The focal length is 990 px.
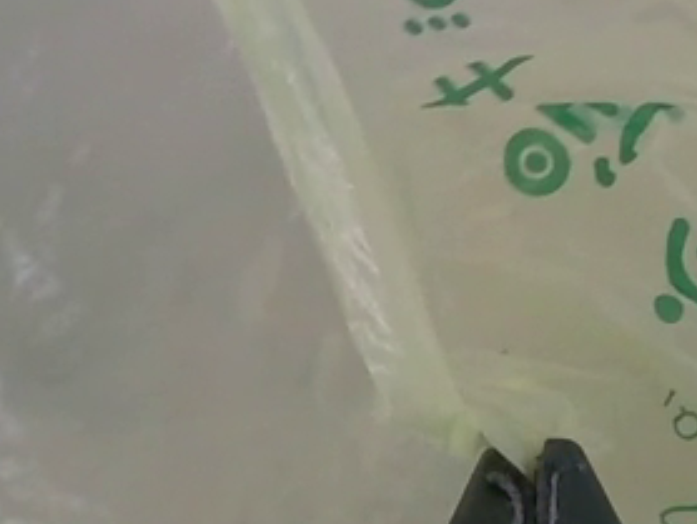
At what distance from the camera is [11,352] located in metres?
0.340

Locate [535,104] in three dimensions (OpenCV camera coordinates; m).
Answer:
(0.059, -0.050, 0.304)

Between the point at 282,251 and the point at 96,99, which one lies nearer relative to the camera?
the point at 282,251

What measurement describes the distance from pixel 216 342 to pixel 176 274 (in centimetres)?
3.1

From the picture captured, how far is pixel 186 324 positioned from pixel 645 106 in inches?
6.30

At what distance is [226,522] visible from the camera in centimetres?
29.3

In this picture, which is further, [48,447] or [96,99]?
[96,99]

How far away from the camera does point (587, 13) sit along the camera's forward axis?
318mm

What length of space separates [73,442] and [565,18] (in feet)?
0.668

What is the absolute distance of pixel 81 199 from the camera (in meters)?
0.364

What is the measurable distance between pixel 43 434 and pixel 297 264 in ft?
0.296

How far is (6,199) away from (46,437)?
0.313 feet

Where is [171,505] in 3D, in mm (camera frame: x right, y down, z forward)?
(-49, 68, 301)

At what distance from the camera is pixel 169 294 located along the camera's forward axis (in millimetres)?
335

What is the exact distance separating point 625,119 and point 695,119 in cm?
2.2

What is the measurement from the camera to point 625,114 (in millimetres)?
294

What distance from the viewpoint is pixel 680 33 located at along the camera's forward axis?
30.6cm

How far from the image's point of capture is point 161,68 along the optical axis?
1.262ft

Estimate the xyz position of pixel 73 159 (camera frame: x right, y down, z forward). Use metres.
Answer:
(-0.098, -0.038, 0.374)

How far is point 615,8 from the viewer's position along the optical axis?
12.45 inches
